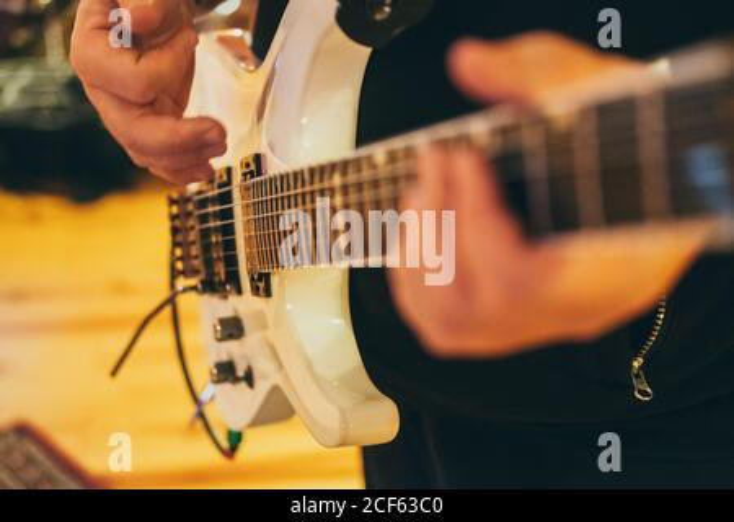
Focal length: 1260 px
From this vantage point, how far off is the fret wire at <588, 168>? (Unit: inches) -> 21.5
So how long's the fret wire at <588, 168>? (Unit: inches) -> 2.0
